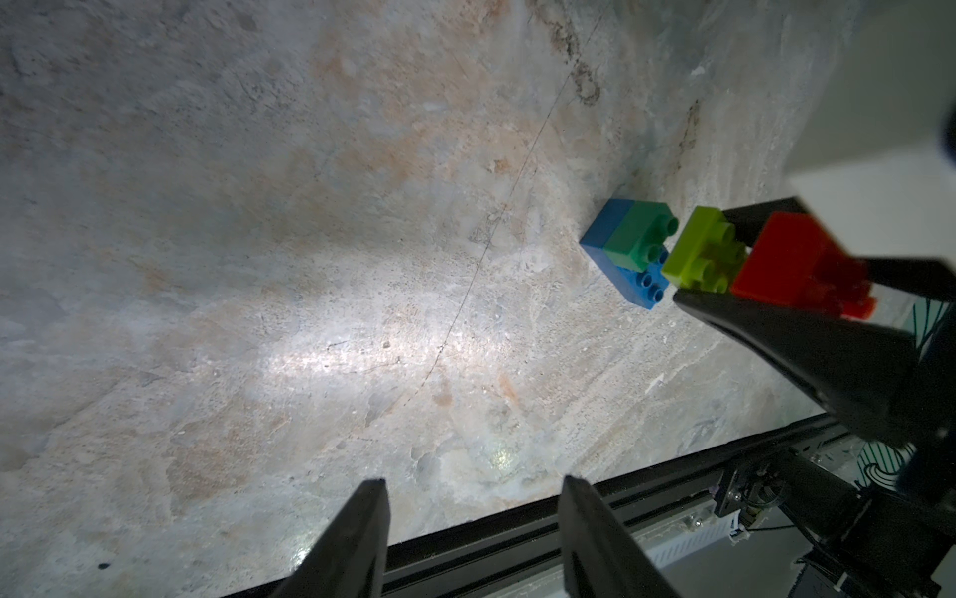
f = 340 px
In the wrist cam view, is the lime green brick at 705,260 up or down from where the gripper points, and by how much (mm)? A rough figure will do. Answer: Up by 35 mm.
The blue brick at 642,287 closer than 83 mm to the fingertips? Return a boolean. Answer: False
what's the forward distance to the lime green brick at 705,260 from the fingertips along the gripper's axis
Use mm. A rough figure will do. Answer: 84 mm.
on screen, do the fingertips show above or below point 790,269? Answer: Below.
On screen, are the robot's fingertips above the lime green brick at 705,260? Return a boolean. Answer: False.
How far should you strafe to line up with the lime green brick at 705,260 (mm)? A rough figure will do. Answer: Right by 107 mm.
